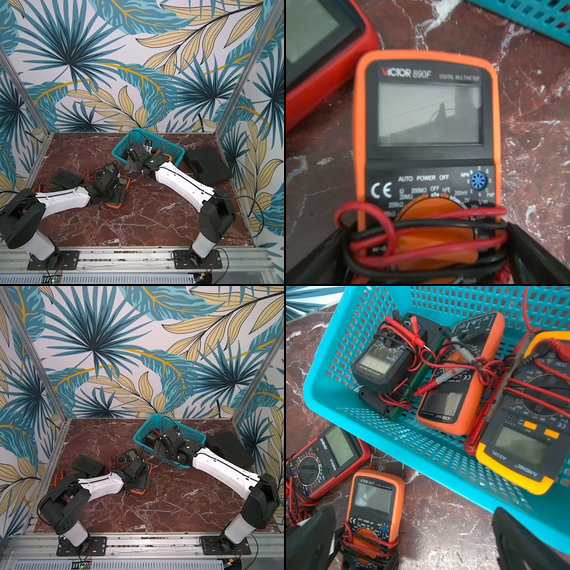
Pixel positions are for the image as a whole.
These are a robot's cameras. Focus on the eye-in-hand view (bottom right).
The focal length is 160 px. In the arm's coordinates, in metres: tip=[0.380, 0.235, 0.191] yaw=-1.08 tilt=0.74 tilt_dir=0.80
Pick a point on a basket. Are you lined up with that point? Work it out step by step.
Basket: at (323, 397)
Where the gripper would land if lowered vertically: (441, 483)
Error right in the image ≈ -0.153 m
Error up in the image ≈ 0.112 m
Image right, in the arm's axes = (cos(yaw), sin(yaw)) = (cos(-1.08), sin(-1.08)) = (0.471, -0.882)
Image up, in the arm's axes = (-sin(yaw), cos(yaw)) = (0.882, 0.471)
Move = error right × image right + error up × image up = -0.153 × (0.471, -0.882) + 0.112 × (0.882, 0.471) = (0.027, 0.188) m
Goal = tip + move = (0.380, 0.235) + (0.027, 0.188) = (0.407, 0.423) m
Distance to move = √(0.027² + 0.188²) = 0.190 m
Lined up (within 0.02 m)? 0.190 ≥ 0.02, so no
